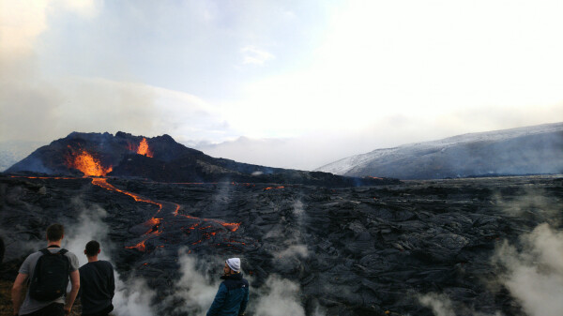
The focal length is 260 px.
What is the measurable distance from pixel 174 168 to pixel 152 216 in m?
34.7

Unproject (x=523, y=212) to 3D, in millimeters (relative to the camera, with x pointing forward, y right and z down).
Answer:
(18000, 16632, 3746)

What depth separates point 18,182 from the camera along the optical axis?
22062 millimetres

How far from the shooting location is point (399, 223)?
19.3 m

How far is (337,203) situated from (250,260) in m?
11.5

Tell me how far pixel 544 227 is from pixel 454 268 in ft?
26.6

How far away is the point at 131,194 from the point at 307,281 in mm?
25511

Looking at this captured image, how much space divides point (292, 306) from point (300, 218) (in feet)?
36.6

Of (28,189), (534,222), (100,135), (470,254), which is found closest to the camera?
(470,254)

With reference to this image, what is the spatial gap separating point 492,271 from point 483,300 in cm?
226

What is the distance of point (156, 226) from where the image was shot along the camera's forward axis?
827 inches

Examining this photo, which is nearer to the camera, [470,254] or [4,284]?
[4,284]

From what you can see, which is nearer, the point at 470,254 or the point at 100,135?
the point at 470,254

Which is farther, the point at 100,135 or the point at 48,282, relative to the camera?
the point at 100,135

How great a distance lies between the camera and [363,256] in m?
15.1

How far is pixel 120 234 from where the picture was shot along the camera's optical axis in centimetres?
1909

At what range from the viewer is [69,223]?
1897 cm

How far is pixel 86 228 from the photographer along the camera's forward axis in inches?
760

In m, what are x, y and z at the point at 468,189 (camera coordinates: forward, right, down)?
(28.58, 20.46, 3.49)

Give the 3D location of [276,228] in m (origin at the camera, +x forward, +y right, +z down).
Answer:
(20.17, -0.40, 5.43)

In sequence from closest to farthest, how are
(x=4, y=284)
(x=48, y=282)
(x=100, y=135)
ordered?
1. (x=48, y=282)
2. (x=4, y=284)
3. (x=100, y=135)

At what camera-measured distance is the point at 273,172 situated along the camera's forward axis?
66.0 metres

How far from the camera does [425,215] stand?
2053cm
